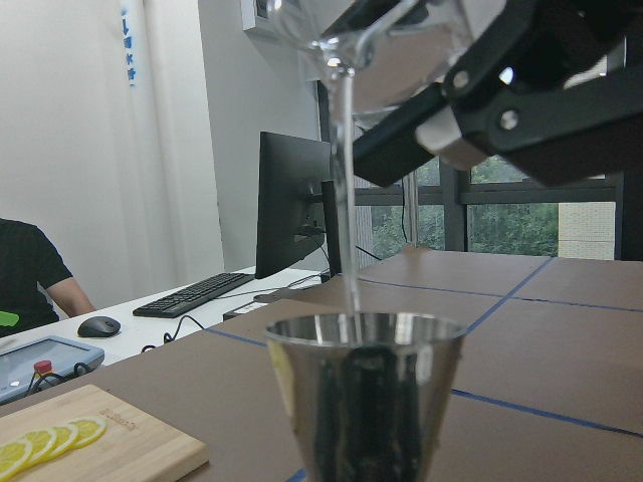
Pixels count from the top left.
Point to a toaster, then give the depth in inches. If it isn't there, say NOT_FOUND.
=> NOT_FOUND
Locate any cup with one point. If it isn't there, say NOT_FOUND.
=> (x=382, y=51)
